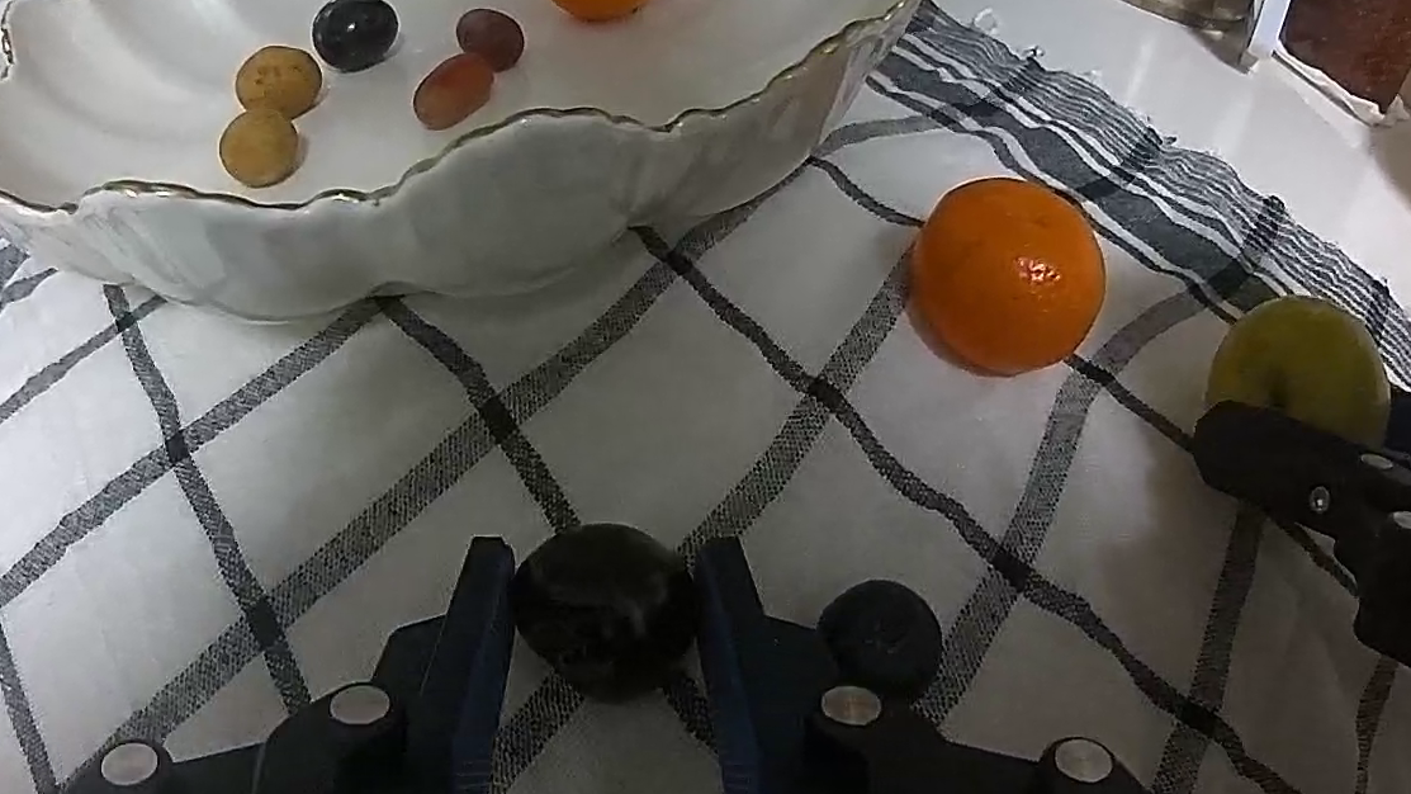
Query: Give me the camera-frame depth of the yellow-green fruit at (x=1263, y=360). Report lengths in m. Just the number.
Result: 0.120
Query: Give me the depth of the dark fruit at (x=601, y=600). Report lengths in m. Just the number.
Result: 0.111
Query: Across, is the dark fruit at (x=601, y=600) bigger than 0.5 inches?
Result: yes
